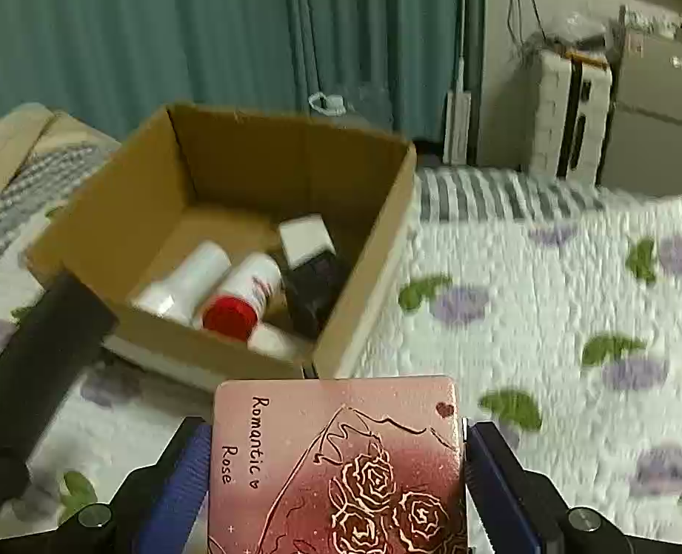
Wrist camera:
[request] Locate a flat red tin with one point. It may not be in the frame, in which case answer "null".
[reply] <341, 506>
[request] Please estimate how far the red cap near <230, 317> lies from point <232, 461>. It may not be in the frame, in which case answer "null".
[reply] 18.5 centimeters
